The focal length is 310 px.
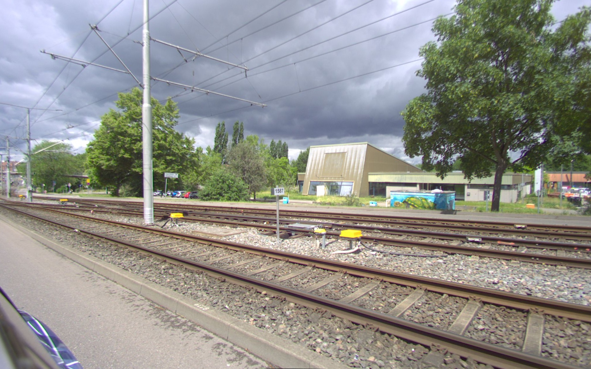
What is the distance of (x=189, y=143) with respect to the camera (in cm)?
4463

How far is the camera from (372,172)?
5843cm

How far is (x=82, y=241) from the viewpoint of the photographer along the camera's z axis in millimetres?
8448

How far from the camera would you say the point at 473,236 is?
744 centimetres

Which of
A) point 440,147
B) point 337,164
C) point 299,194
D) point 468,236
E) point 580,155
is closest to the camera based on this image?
point 468,236

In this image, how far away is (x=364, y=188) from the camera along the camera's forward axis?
184ft

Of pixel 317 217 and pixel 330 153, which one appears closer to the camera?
pixel 317 217

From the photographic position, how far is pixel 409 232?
8.39 meters

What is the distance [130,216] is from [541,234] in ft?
54.1

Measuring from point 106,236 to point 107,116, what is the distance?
3843cm

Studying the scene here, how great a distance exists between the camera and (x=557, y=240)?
755 centimetres

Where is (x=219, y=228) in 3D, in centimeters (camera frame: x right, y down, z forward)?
(-231, 142, 999)

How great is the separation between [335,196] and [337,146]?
33.7 feet

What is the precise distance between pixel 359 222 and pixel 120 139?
134 ft

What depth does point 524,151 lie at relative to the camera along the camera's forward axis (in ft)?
48.0

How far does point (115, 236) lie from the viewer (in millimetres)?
9948

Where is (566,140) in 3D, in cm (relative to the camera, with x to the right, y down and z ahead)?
(1129, -173, 1259)

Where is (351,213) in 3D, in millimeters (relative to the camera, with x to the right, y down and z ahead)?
(3187, 1535, 16077)

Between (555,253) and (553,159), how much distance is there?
9522 mm

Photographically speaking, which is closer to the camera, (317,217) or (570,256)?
(570,256)

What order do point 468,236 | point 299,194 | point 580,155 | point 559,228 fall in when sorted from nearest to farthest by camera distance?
point 468,236 < point 559,228 < point 580,155 < point 299,194

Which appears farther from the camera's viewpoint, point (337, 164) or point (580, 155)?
point (337, 164)

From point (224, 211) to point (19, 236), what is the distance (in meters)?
8.22
